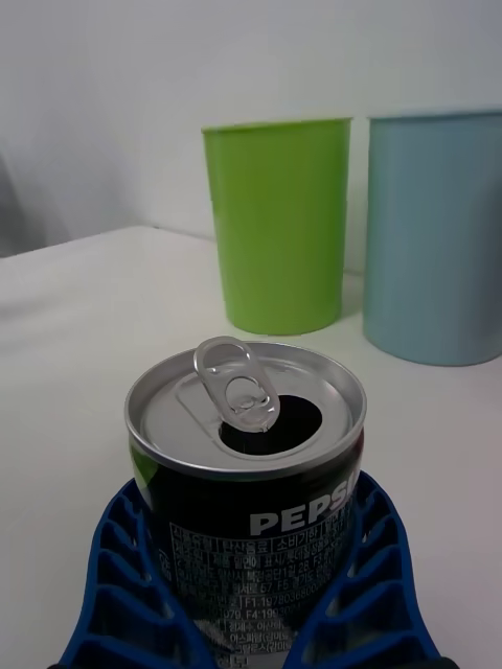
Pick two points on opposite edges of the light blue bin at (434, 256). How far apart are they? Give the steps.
Actual span ~ 21.8 cm
Opposite edges: (432, 116), (432, 364)
Apparent span = 364 - 116 = 248 px
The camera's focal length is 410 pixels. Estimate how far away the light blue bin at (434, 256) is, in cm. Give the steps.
Distance from the camera = focal length * actual span / apparent span = 410 * 21.8 / 248 = 36.0 cm
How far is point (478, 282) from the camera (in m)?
0.35
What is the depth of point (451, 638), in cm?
19.5
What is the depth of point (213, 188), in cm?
43.7
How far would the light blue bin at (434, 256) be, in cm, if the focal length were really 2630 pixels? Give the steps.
Distance from the camera = focal length * actual span / apparent span = 2630 * 21.8 / 248 = 231.2 cm
